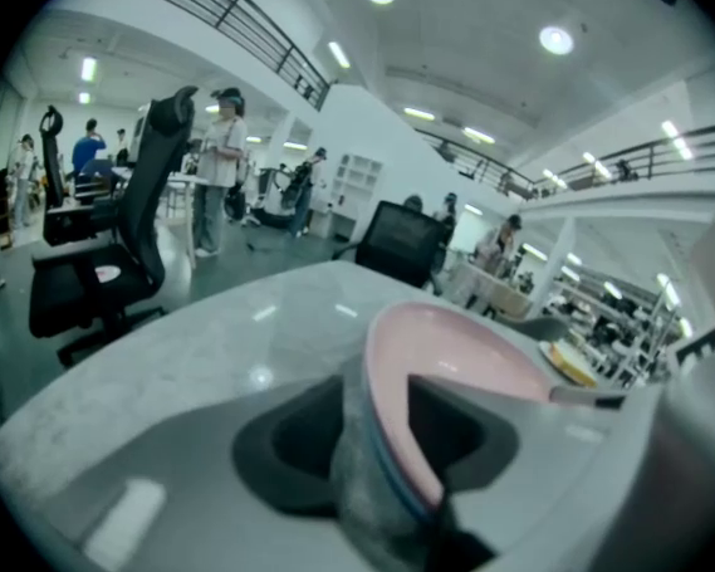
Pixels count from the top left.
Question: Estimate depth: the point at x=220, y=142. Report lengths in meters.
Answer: 1.21 m

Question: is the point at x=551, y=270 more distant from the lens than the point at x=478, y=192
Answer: No

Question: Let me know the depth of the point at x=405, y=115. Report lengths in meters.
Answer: 5.86 m

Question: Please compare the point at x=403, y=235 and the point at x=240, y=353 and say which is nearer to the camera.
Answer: The point at x=240, y=353

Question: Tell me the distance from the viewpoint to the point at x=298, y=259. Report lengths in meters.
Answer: 2.46 m

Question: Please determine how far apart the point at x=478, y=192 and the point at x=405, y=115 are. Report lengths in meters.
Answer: 4.92 m

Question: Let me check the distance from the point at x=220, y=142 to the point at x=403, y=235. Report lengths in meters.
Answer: 1.75 m

